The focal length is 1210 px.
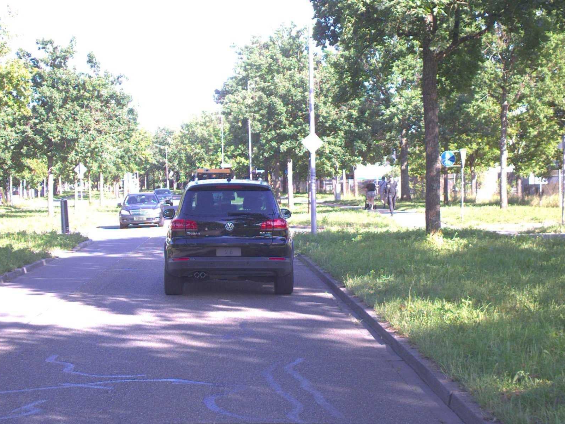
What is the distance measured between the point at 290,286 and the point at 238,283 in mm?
710

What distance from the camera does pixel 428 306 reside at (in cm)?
1303

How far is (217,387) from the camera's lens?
9366 millimetres

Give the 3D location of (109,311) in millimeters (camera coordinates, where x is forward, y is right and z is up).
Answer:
(15184, -2171, -1243)

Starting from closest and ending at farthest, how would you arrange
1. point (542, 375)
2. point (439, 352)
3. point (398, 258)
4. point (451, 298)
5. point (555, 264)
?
1. point (542, 375)
2. point (439, 352)
3. point (451, 298)
4. point (555, 264)
5. point (398, 258)

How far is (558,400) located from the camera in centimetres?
753

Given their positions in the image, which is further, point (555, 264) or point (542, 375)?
point (555, 264)

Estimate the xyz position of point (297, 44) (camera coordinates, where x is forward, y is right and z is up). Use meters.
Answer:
(66.98, 0.82, 9.21)

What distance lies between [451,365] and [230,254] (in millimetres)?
7063

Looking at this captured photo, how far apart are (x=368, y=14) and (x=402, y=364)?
1234 centimetres

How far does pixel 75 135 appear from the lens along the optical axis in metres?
58.6

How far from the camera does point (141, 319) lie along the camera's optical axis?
14.2 metres

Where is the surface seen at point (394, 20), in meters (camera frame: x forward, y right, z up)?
(24.21, 2.24, 3.80)

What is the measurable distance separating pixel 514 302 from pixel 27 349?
16.4 ft

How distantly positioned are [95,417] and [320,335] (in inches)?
193

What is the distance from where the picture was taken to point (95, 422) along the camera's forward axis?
795 cm

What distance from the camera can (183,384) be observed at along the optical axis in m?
9.48

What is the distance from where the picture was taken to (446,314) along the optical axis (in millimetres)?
12096

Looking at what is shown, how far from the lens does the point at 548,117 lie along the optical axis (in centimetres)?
5420

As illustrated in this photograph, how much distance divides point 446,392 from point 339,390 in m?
0.89

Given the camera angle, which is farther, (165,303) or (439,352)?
(165,303)

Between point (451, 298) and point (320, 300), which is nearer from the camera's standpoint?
point (451, 298)

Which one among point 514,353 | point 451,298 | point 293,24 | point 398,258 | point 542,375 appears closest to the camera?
point 542,375
